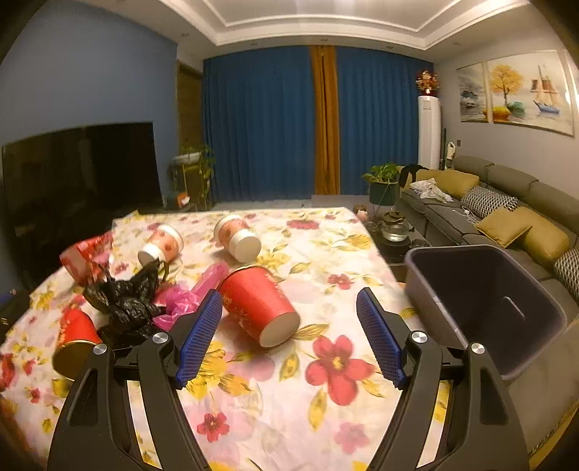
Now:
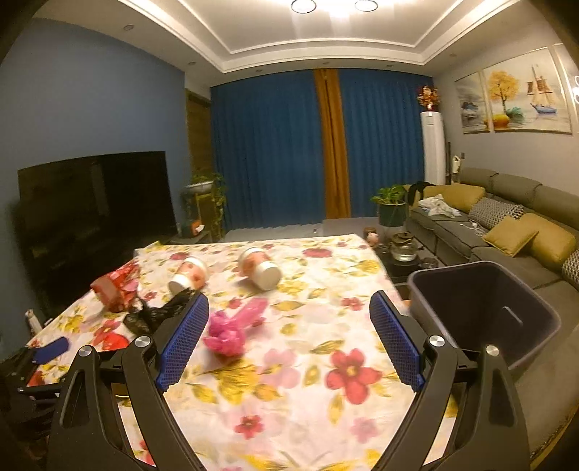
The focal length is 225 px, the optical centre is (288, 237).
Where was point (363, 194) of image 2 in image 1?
[354, 173]
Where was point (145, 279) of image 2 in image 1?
[118, 250]
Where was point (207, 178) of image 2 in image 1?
[195, 150]
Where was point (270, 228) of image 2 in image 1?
[258, 202]
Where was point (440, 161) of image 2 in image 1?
[435, 146]
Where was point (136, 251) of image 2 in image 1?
[115, 221]
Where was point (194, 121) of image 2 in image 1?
[185, 93]
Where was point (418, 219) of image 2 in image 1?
[409, 202]
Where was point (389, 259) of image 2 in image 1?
[380, 238]
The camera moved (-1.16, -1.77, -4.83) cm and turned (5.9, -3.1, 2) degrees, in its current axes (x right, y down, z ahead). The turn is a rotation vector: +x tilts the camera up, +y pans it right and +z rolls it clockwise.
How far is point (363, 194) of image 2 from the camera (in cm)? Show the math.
In image 1: (354, 173)
Lens distortion: small
Corrected for the turn = (354, 173) rotated by (-5.9, 3.1, -2) degrees = (364, 194)
Parallax in x = 364 − 363 = 1 px, too small to triangulate
Depth ≈ 315.8 cm
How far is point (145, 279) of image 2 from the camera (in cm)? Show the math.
In image 1: (118, 250)
Lens distortion: too large to triangulate
Depth ≈ 51.1 cm
